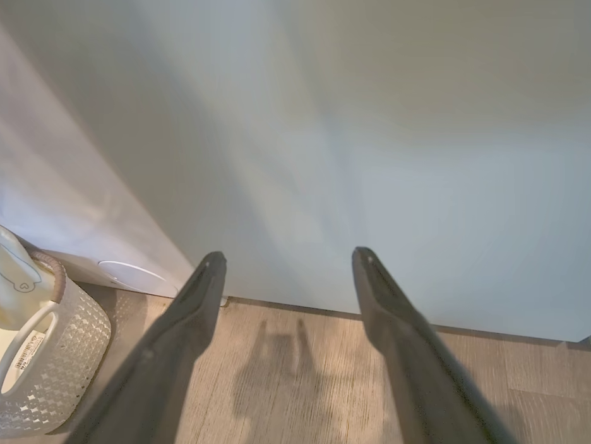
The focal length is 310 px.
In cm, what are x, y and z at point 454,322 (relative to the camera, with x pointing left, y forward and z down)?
(-17.6, 33.9, 11.1)

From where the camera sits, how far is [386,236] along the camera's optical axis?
0.23 metres

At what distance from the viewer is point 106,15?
0.13 m

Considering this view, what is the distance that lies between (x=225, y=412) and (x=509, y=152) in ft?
1.39

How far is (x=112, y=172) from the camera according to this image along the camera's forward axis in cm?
23.1

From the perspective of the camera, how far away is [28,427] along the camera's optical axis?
350mm

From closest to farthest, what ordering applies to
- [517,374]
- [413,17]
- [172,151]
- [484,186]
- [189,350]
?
[189,350], [413,17], [484,186], [172,151], [517,374]

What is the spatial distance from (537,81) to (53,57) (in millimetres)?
230

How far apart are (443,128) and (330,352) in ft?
1.17

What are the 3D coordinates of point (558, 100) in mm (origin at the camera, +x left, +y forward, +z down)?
(-111, 127, -51)

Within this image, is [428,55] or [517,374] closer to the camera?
[428,55]

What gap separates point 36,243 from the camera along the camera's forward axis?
0.39 meters

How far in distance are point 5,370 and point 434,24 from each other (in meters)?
0.46

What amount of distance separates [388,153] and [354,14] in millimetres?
72

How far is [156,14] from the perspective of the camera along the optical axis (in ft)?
0.42

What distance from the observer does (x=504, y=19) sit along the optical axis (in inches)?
4.21

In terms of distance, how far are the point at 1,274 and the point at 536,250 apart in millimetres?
560

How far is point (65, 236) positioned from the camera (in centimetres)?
35.3

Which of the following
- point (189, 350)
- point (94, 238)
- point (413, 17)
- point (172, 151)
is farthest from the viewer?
point (94, 238)

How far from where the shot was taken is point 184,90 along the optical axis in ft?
0.52

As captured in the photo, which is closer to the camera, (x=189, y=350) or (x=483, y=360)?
(x=189, y=350)

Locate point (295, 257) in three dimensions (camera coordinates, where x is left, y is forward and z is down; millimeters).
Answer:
(-1, 283, 33)

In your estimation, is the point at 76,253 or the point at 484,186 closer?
the point at 484,186
